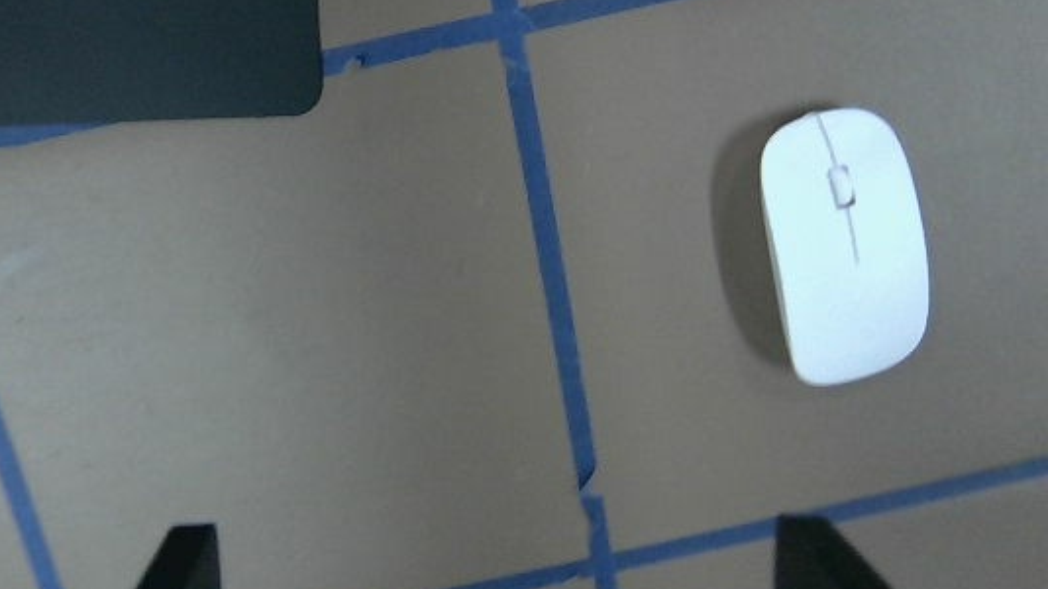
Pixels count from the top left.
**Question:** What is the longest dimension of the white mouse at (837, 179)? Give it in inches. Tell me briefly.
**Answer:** Physically, the white mouse at (837, 179) is about 4.4 in in length.

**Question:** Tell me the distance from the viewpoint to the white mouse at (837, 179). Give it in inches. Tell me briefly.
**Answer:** The white mouse at (837, 179) is at a depth of 13.6 in.

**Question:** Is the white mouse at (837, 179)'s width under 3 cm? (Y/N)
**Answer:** N.

